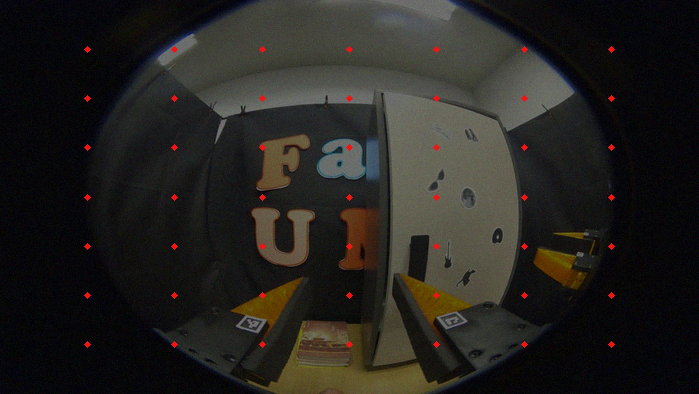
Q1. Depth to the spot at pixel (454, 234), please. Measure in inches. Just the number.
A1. 10.9

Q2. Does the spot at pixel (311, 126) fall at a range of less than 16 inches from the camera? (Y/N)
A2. N

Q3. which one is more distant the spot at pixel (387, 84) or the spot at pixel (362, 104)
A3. spot at pixel (387, 84)

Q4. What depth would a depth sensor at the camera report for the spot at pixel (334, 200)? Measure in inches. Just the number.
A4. 30.0

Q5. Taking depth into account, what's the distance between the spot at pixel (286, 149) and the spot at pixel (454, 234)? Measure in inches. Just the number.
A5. 33.2

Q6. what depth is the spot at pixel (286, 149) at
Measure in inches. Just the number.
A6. 32.8

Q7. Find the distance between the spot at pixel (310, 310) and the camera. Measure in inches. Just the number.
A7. 26.7

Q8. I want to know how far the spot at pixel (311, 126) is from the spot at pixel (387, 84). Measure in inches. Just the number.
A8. 51.1

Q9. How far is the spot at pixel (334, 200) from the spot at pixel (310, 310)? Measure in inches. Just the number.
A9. 24.8

